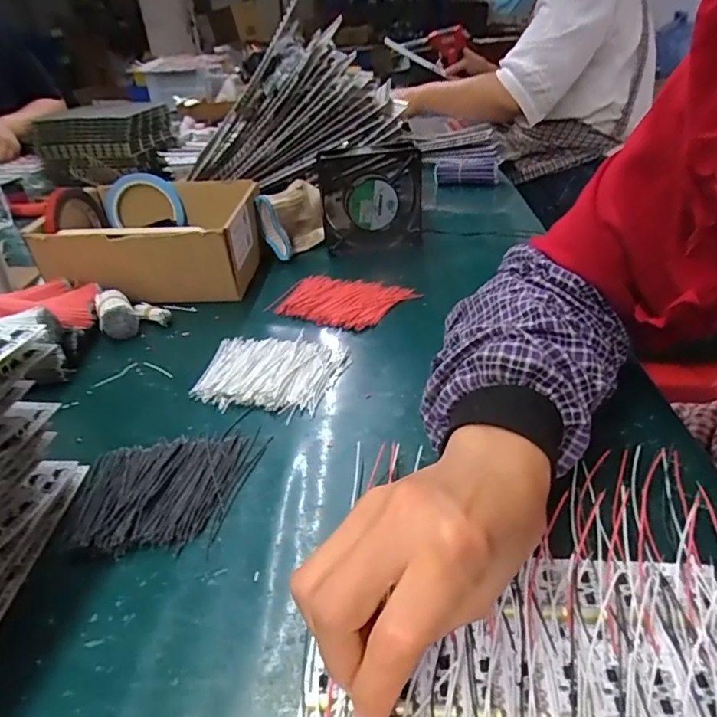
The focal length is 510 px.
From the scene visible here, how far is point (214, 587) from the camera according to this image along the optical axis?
0.275m

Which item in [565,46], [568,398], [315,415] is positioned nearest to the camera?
[568,398]

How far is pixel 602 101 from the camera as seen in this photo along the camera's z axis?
101.1 cm

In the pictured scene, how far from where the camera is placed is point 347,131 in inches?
27.39

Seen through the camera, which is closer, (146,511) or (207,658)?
(207,658)

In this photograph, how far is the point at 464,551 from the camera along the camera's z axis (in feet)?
0.606

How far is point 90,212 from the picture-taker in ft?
2.115

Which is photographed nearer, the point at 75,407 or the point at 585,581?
the point at 585,581

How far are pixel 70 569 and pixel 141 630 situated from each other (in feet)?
0.202

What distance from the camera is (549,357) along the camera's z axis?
0.294m

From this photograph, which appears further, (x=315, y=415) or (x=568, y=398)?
(x=315, y=415)

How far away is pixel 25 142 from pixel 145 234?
128.0 cm

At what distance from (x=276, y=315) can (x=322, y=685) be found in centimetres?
35.8

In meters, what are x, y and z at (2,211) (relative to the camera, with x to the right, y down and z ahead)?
(-0.615, -0.254, 0.888)

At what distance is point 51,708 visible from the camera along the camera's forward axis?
0.758 feet

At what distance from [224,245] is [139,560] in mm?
322

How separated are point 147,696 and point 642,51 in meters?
1.244

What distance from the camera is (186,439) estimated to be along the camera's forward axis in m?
0.374

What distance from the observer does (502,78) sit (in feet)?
3.124

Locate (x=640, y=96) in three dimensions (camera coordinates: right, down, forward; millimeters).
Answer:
(581, -540, 1060)

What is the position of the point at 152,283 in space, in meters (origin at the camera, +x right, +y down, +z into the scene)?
(-0.220, -0.080, 0.548)

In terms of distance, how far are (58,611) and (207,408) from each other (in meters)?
0.173

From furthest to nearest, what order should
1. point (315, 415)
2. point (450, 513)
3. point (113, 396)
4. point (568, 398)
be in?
point (113, 396) → point (315, 415) → point (568, 398) → point (450, 513)
